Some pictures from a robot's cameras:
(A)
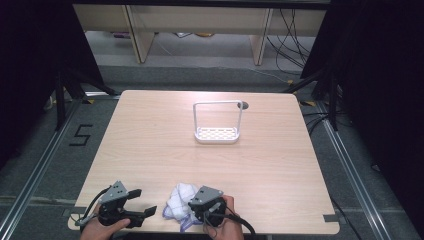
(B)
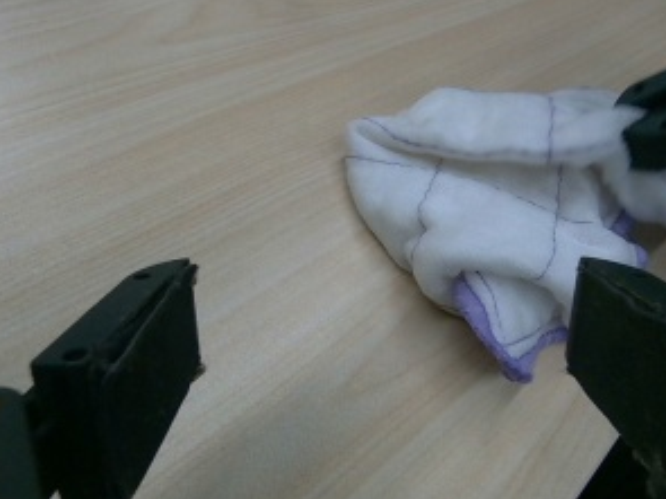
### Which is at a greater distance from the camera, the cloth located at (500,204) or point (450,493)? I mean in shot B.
cloth located at (500,204)

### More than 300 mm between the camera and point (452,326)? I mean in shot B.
No

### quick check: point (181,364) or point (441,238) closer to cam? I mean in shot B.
point (181,364)

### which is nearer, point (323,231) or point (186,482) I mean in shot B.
point (186,482)

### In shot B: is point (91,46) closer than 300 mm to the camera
Yes

